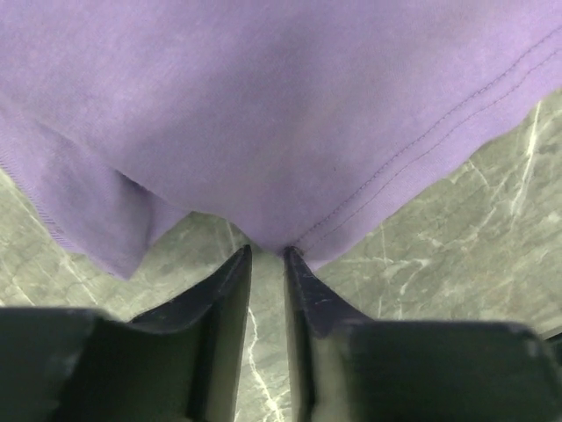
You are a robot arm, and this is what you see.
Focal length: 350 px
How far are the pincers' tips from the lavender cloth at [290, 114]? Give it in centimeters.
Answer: Approximately 6.5 cm.
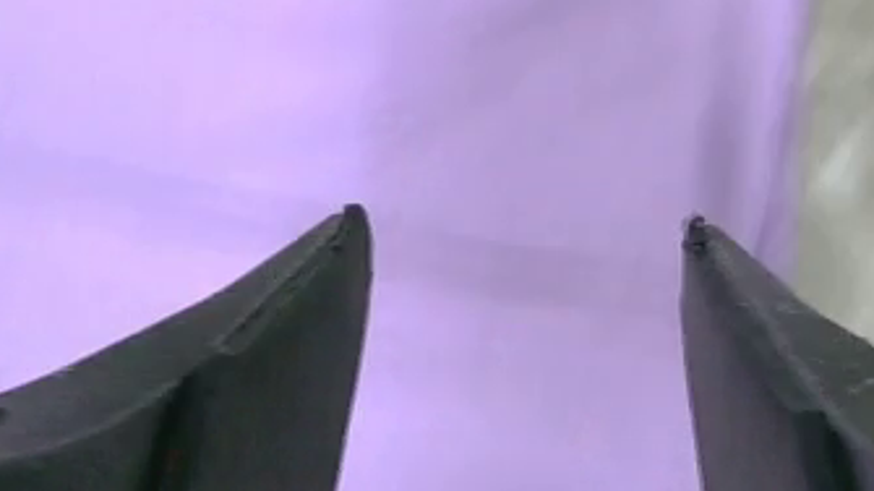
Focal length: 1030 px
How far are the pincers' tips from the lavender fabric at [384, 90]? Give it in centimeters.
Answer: Approximately 19.6 cm.
